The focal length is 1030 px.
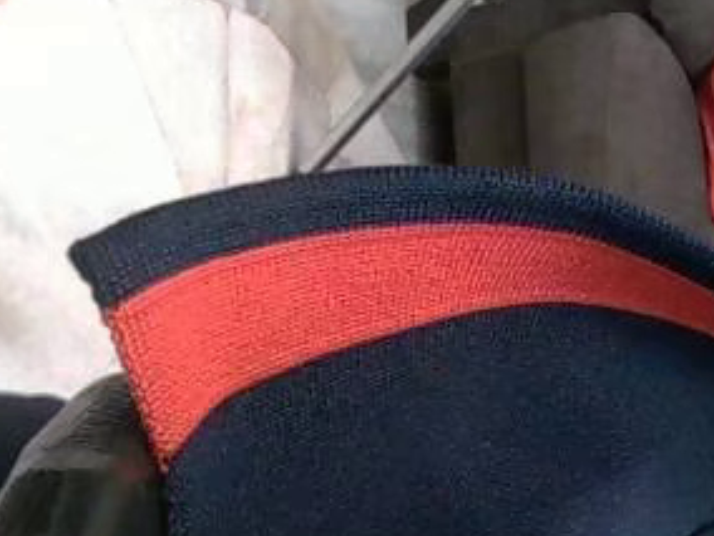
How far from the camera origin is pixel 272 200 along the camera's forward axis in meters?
0.091

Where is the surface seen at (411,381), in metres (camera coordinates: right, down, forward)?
(0.005, 0.011, 0.097)

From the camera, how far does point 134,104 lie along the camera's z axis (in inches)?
42.57

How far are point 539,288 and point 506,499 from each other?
0.071ft

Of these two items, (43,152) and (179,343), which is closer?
(179,343)

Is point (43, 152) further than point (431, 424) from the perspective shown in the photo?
Yes

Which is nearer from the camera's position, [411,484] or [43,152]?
[411,484]

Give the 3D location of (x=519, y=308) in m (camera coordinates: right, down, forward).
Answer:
(0.017, 0.004, 0.103)

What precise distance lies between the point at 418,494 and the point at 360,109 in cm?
122.1

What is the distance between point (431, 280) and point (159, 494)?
0.034 m

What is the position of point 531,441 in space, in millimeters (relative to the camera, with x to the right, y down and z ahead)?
(18, 18, 103)

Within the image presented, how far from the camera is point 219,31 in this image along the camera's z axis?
1.244m

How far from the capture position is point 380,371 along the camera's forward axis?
0.314 ft

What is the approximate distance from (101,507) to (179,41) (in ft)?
3.756

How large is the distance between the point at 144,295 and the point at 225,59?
119.8cm

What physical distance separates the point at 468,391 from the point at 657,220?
2.7cm

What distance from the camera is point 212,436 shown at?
0.086 m

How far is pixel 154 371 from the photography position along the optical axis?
8.3 centimetres

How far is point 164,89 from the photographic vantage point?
1.133 m

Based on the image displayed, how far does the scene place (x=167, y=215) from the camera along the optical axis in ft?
0.280

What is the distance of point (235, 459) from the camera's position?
0.087 metres
